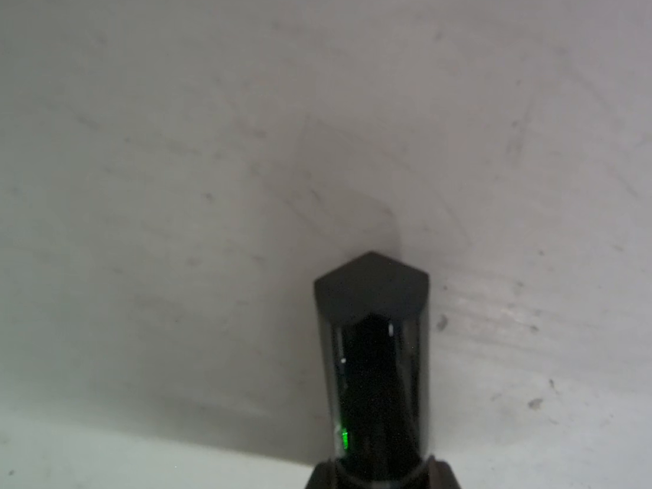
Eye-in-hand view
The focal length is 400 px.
<question>The spot at pixel (104, 297) and the spot at pixel (610, 103): which is further from the camera?
1) the spot at pixel (104, 297)
2) the spot at pixel (610, 103)</question>
<answer>1</answer>
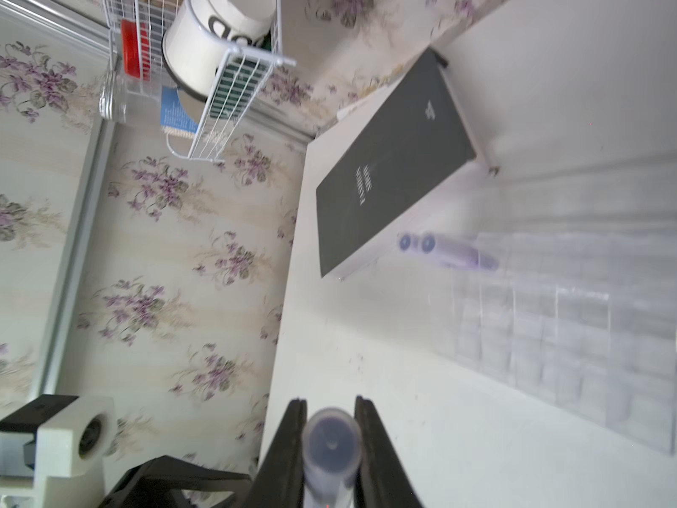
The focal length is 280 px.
<question>The spot at pixel (276, 407) and the spot at pixel (550, 70): which is further from the camera?
1) the spot at pixel (276, 407)
2) the spot at pixel (550, 70)</question>
<answer>1</answer>
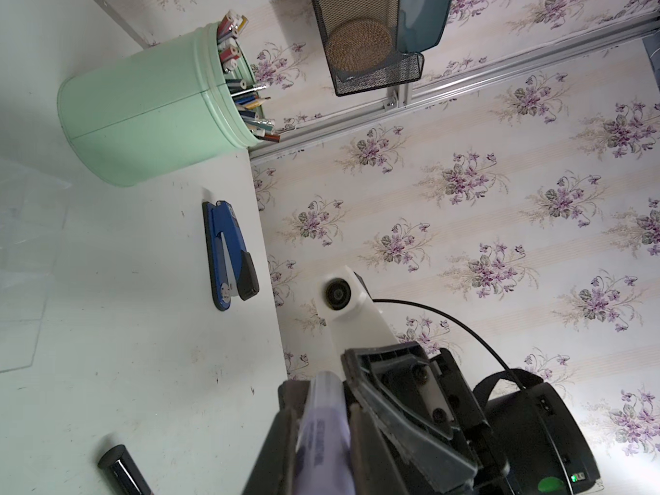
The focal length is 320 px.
<question>The spot at pixel (385, 334) and the spot at pixel (187, 154): which is further from the camera?
1) the spot at pixel (385, 334)
2) the spot at pixel (187, 154)</question>
<answer>2</answer>
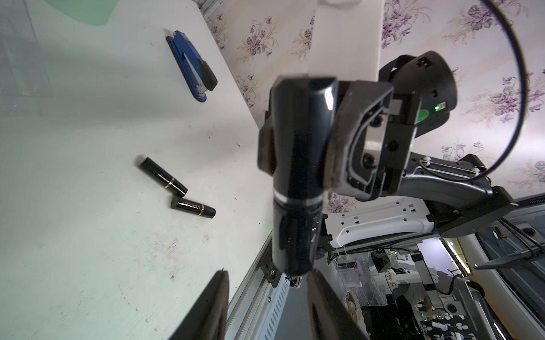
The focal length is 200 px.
<question>The spot at pixel (124, 40) and the spot at pixel (432, 168): which is further from the camera?
1) the spot at pixel (124, 40)
2) the spot at pixel (432, 168)</question>
<answer>1</answer>
